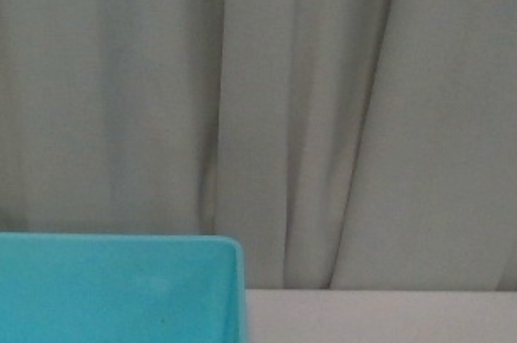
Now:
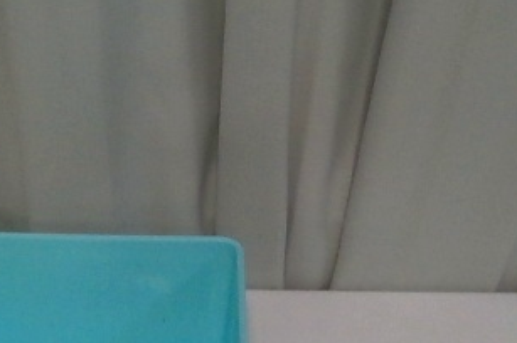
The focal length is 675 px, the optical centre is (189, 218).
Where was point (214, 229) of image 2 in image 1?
[214, 228]
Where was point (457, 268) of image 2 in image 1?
[457, 267]
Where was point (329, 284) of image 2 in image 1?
[329, 284]
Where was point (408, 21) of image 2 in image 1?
[407, 19]
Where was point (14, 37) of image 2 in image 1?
[12, 36]
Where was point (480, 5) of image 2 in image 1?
[480, 4]
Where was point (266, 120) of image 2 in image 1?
[266, 119]
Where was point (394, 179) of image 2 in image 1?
[394, 178]
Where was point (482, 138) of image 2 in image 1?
[482, 137]
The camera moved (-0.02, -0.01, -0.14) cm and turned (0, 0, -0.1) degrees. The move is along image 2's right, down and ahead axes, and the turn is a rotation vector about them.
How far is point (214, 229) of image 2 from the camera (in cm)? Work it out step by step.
Match in image 1: (214, 228)
Lens distortion: small
Corrected for the turn = (214, 228) rotated by (0, 0, 0.1) degrees = (214, 228)
Disparity in y = 228 - 229 = -1 px, too small to triangulate
Depth ~ 50.6 cm
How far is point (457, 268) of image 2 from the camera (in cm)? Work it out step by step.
Match in image 1: (457, 267)
Lens distortion: small
Corrected for the turn = (457, 267) rotated by (0, 0, 0.1) degrees = (457, 267)
Disparity in y = 267 - 268 = -1 px, too small to triangulate
Depth ~ 52.5 cm
